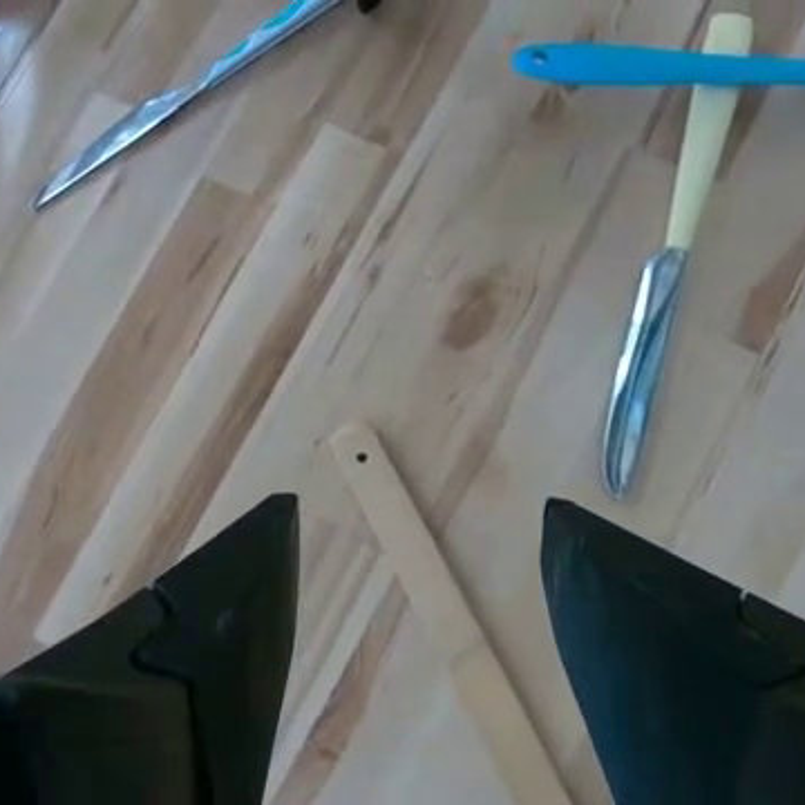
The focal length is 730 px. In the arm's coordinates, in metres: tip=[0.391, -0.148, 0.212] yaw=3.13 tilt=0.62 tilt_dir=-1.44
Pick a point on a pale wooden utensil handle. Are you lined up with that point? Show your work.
Pale wooden utensil handle: at (423, 584)
Where the gripper would land, going straight down: (423, 579)
Offset right in the image ≈ 0.000 m
Offset up in the image ≈ -0.002 m
Image right, in the arm's axes = (cos(yaw), sin(yaw)) = (cos(3.13), sin(3.13)) = (-1.000, 0.012)
Image up, in the arm's axes = (-sin(yaw), cos(yaw)) = (-0.012, -1.000)
Move = offset right × image right + offset up × image up = 0.000 × (-1.000, 0.012) + (-0.002) × (-0.012, -1.000) = (0.000, 0.002) m
New position = tip + move = (0.391, -0.148) + (0.000, 0.002) = (0.391, -0.146) m
Length of the move = √(0.000² + 0.002²) = 0.002 m
Lined up (within 0.02 m)? 0.002 < 0.02, so yes
